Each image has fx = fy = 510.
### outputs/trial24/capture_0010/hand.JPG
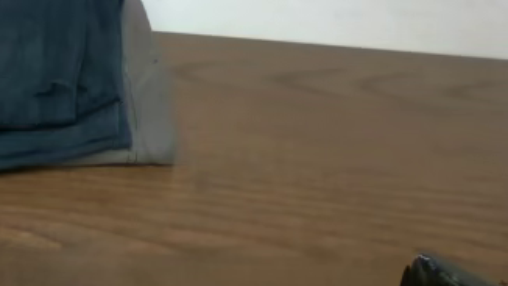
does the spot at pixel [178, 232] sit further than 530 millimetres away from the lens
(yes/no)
no

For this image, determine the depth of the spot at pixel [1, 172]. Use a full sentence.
Measured from the camera, the spot at pixel [1, 172] is 346 millimetres away.

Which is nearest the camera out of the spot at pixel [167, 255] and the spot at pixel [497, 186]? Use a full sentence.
Weighing the spot at pixel [167, 255] against the spot at pixel [497, 186] for camera distance, the nearer is the spot at pixel [167, 255].

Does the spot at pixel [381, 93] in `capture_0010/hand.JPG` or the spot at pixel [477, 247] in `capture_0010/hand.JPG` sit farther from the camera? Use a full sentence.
From the camera's viewpoint, the farther of the spot at pixel [381, 93] in `capture_0010/hand.JPG` and the spot at pixel [477, 247] in `capture_0010/hand.JPG` is the spot at pixel [381, 93] in `capture_0010/hand.JPG`.

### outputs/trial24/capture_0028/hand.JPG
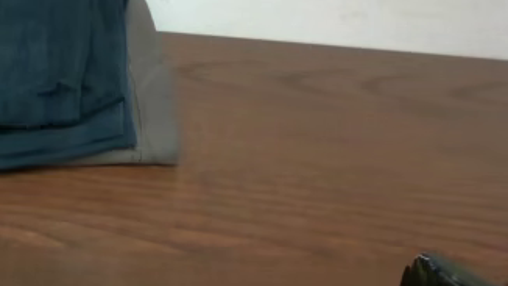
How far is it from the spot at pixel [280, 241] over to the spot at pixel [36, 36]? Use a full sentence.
Between the spot at pixel [280, 241] and the spot at pixel [36, 36], the distance is 270 millimetres.

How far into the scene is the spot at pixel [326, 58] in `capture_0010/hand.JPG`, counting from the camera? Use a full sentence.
Relative to the camera, the spot at pixel [326, 58] in `capture_0010/hand.JPG` sits at a depth of 619 millimetres.

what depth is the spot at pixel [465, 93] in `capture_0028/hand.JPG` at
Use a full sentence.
Looking through the camera, the spot at pixel [465, 93] in `capture_0028/hand.JPG` is about 608 millimetres away.

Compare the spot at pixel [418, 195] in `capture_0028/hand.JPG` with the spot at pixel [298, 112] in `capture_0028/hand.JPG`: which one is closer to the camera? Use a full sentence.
Measured from the camera, the closer of the spot at pixel [418, 195] in `capture_0028/hand.JPG` and the spot at pixel [298, 112] in `capture_0028/hand.JPG` is the spot at pixel [418, 195] in `capture_0028/hand.JPG`.

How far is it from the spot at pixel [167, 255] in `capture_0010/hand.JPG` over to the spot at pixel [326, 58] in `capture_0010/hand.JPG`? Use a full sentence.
The vector from the spot at pixel [167, 255] in `capture_0010/hand.JPG` to the spot at pixel [326, 58] in `capture_0010/hand.JPG` has a length of 370 millimetres.

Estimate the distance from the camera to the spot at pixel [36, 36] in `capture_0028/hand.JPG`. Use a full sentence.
The spot at pixel [36, 36] in `capture_0028/hand.JPG` lies at roughly 420 millimetres from the camera.

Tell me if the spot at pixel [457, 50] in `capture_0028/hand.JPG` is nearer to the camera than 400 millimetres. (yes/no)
no

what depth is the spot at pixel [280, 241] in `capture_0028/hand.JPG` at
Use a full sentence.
The spot at pixel [280, 241] in `capture_0028/hand.JPG` appears at a camera distance of 355 millimetres.

